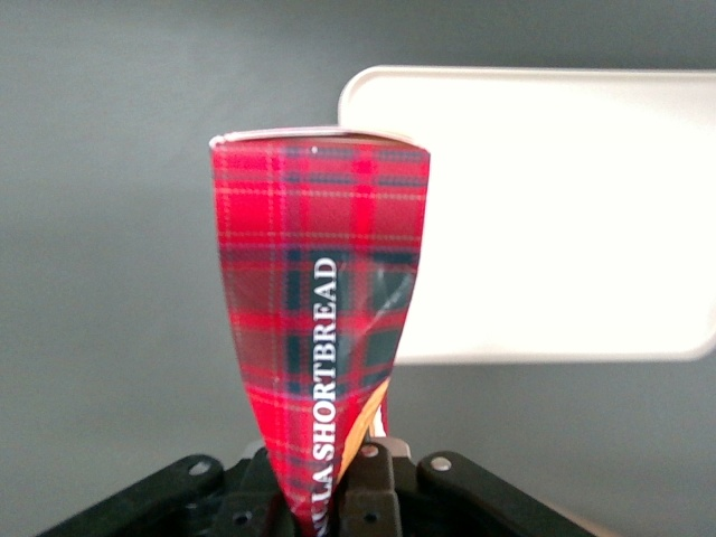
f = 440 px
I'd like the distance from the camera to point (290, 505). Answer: 95 millimetres.
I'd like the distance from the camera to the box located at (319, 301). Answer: 79 millimetres.
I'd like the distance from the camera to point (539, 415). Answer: 451 millimetres.
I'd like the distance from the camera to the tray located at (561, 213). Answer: 402 millimetres.
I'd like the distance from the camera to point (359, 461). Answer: 112 millimetres.
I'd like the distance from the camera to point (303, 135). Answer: 73 millimetres.
